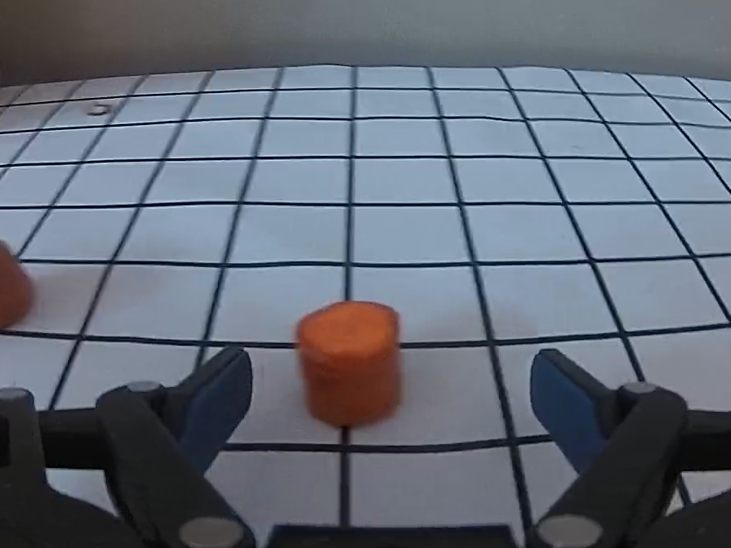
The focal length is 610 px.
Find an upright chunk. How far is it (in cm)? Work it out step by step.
Pixel: (349, 372)
Opposite edges: (301, 367), (401, 362)
Apparent span = √((401 - 301)² + (367 - 362)²) = 100 px
Physical span ≈ 2.8 cm
Distance from the camera = focal length × physical span / apparent span = 610 × 2.8 / 100 = 17.1 cm
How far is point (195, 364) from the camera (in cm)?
18.7
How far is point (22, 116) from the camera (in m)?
0.334
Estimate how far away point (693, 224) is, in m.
0.257
